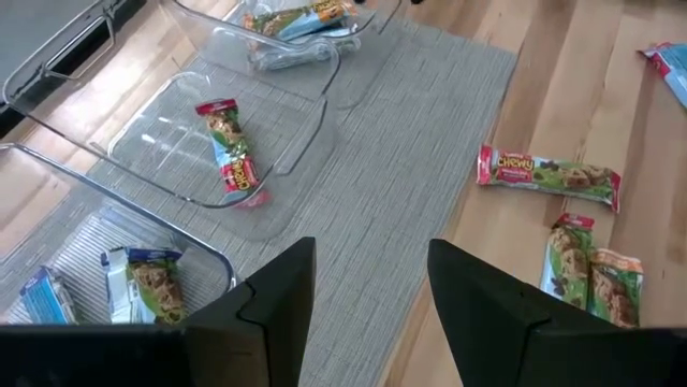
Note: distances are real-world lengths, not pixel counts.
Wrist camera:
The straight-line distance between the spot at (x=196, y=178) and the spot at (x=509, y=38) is 41 cm.
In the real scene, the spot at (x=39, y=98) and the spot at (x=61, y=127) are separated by 6 cm, point to point.
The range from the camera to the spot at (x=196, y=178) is 36 cm.
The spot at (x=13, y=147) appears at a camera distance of 39 cm.
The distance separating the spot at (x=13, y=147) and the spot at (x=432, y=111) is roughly 47 cm.
